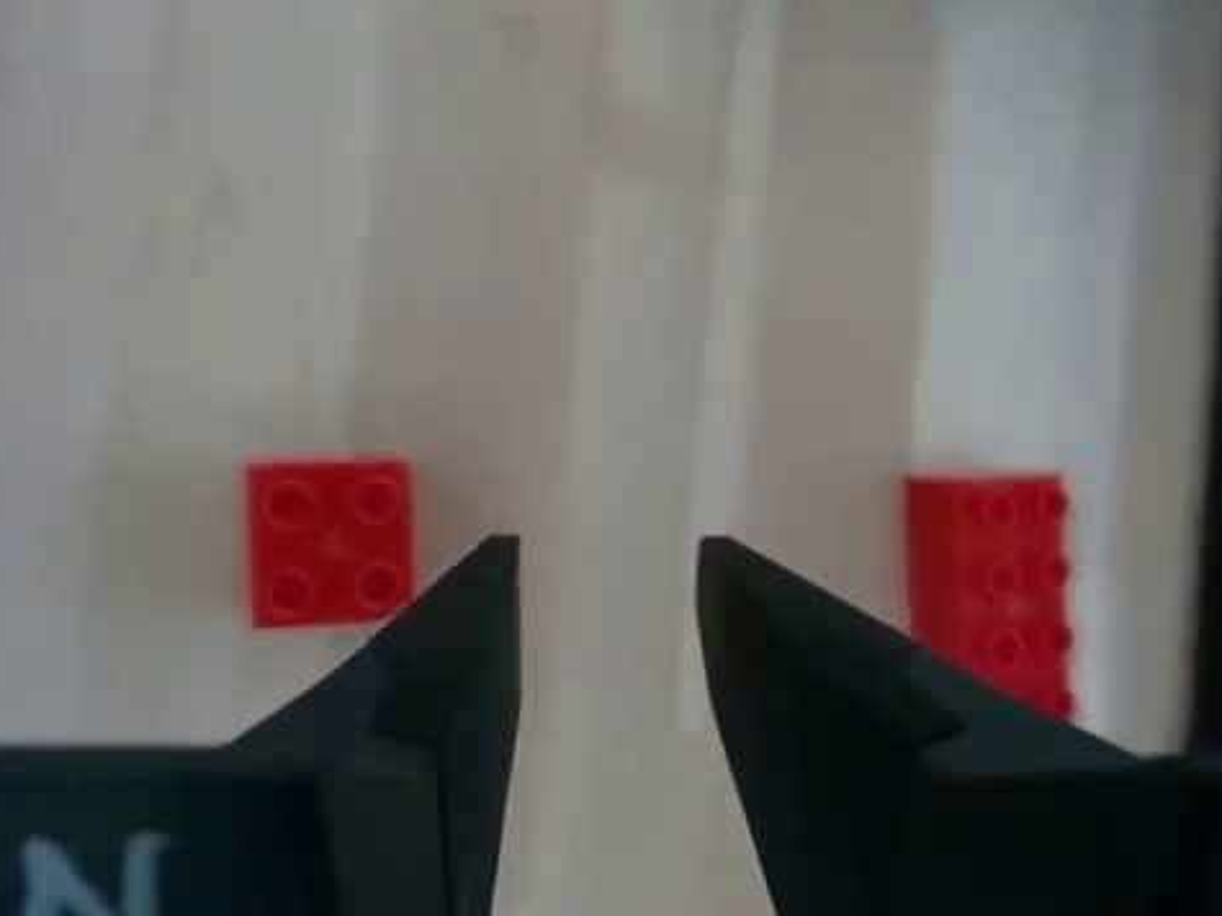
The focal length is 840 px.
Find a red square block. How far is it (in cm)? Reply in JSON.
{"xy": [330, 541], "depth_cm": 15.9}
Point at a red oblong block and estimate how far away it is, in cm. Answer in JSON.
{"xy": [989, 595], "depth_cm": 19.6}
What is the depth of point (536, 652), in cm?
18.8
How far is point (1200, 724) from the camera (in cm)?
23.6
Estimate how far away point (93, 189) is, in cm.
16.4
